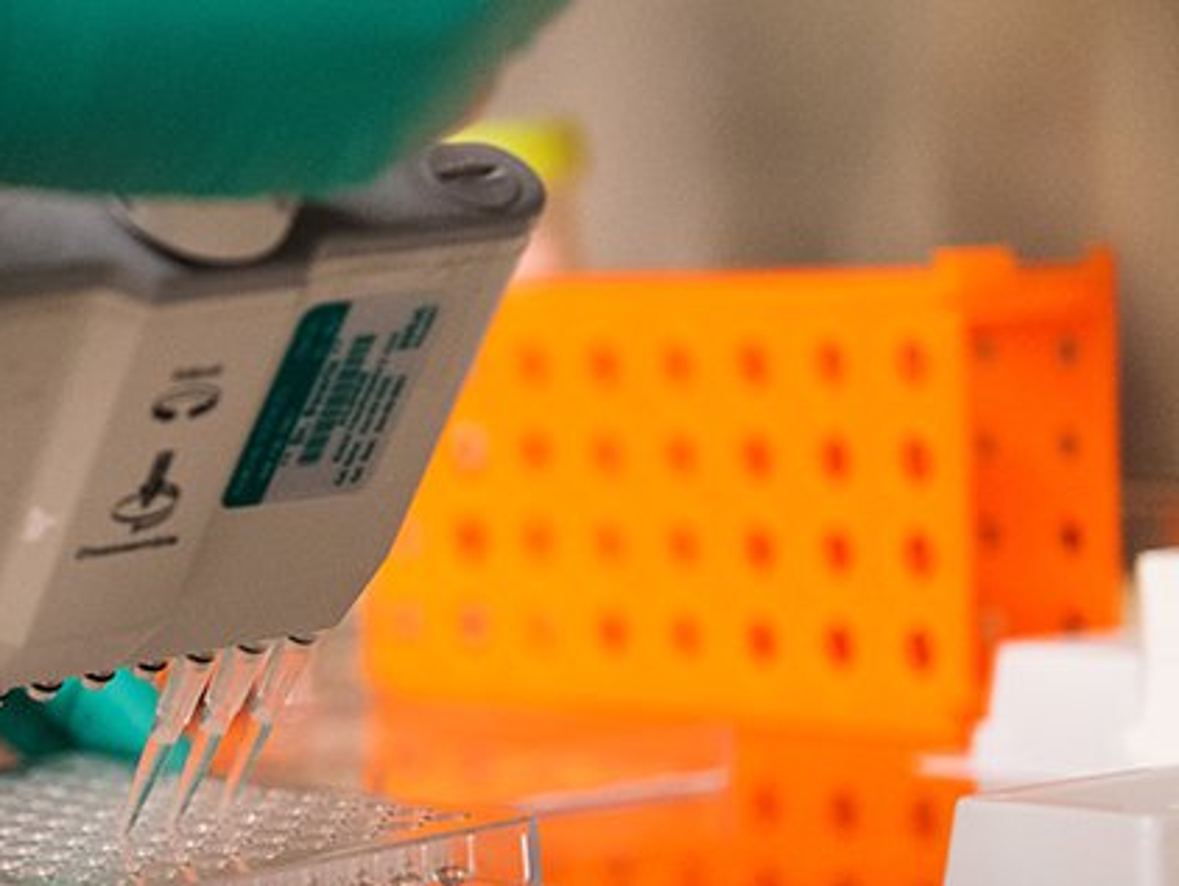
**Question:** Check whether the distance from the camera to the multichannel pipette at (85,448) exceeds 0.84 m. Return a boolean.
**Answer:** false

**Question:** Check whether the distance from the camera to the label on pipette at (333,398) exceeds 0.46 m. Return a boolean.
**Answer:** true

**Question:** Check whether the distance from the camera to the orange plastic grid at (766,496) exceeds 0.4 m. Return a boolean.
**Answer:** true

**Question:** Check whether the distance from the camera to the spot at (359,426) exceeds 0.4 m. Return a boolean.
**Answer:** true

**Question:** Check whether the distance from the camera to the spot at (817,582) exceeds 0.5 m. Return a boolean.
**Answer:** true

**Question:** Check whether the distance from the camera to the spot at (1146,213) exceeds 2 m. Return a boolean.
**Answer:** false

